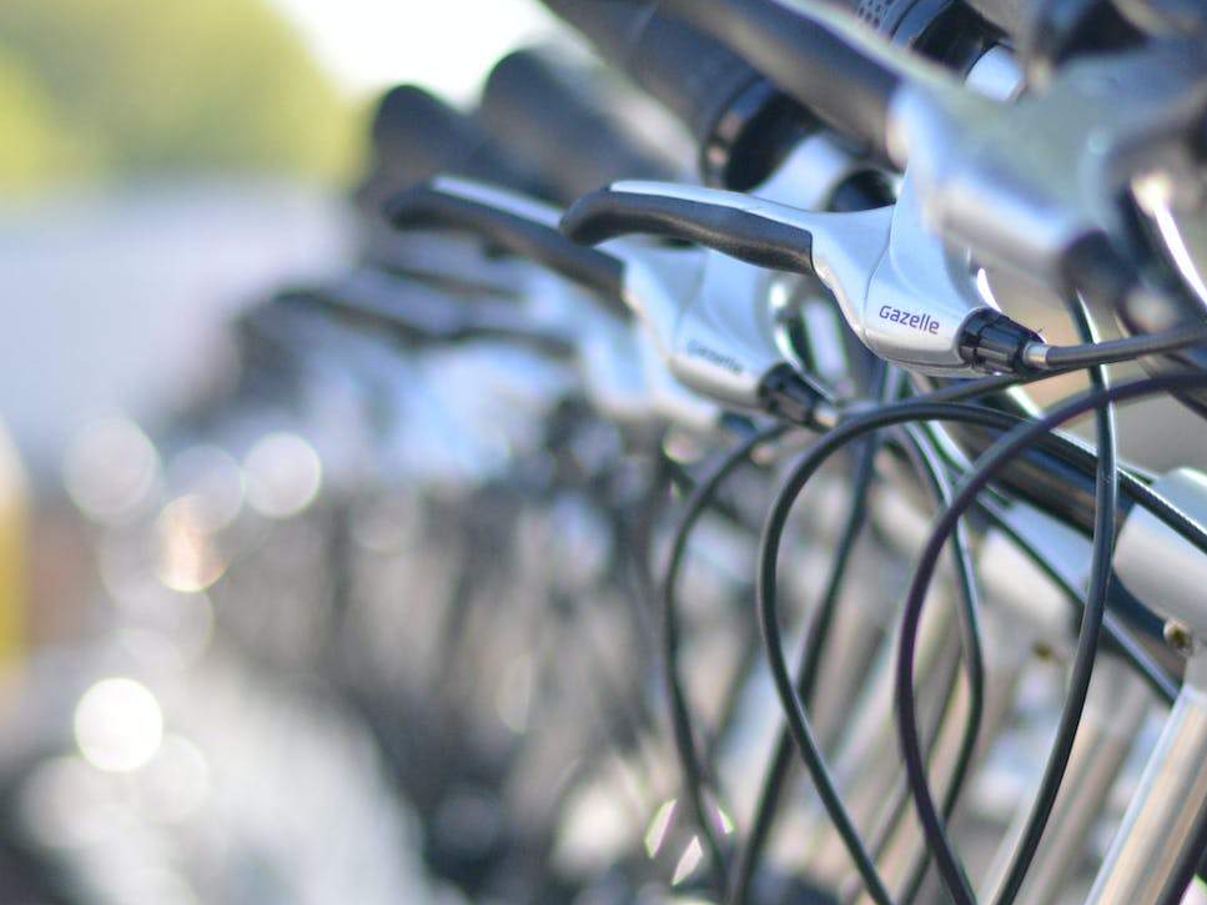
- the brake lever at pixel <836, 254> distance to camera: 82.6 centimetres
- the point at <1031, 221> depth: 64.7 centimetres
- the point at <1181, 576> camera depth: 84.1 centimetres
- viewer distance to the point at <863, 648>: 119.9 centimetres
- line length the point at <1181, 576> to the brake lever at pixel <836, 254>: 13.1 centimetres
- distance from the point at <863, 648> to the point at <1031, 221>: 57.2 centimetres
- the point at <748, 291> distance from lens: 96.2 centimetres
